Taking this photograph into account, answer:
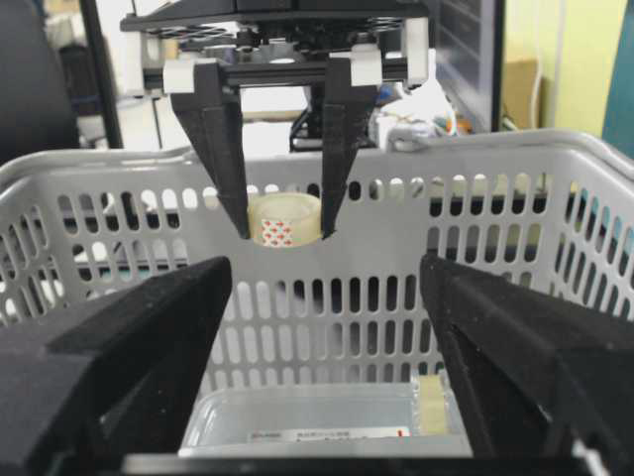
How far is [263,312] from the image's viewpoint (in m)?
0.400

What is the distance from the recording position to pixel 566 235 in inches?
15.40

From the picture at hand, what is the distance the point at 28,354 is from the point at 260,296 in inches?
12.26

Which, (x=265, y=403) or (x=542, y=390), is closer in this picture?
(x=542, y=390)

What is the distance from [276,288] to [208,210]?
6.2cm

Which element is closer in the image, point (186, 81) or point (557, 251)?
point (186, 81)

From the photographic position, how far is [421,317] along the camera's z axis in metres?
0.421

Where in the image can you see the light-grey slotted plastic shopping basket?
(514, 160)

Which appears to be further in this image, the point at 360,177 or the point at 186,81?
the point at 360,177

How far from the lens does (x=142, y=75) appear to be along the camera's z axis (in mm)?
270

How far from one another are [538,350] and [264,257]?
31.1 cm

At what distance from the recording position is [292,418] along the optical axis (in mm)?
403

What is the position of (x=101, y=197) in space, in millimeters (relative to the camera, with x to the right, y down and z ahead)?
(-130, -30, 396)

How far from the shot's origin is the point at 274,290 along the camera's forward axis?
40.7 cm

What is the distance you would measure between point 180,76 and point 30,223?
176 millimetres

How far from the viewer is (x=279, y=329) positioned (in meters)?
0.407

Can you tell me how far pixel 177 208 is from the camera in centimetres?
39.1

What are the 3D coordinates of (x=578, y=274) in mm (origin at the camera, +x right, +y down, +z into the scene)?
(150, 15, 365)
